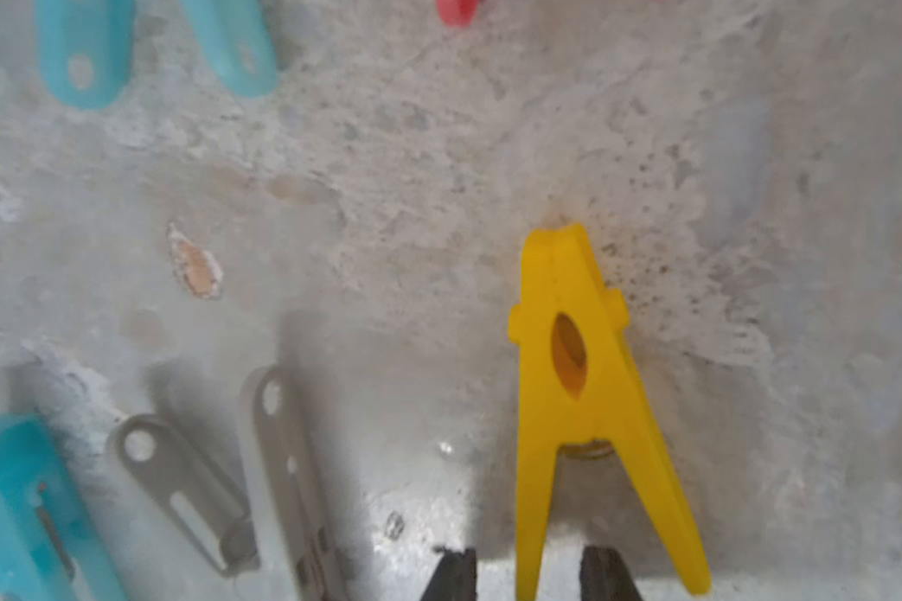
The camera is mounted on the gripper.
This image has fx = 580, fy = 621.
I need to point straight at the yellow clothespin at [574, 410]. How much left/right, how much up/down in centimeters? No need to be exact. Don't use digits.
One centimetre to the right and three centimetres up.
